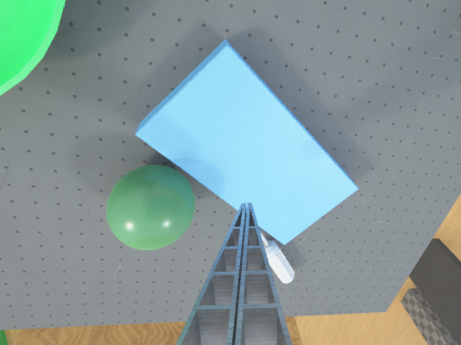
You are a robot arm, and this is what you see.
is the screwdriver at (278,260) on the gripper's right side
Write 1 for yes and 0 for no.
1

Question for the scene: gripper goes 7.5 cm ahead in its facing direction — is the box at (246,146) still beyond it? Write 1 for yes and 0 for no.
0

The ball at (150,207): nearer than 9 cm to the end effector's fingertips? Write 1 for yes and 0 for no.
1

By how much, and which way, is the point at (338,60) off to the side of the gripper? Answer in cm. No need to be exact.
6 cm right

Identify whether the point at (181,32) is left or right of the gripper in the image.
Left

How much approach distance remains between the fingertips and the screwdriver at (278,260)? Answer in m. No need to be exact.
0.07 m

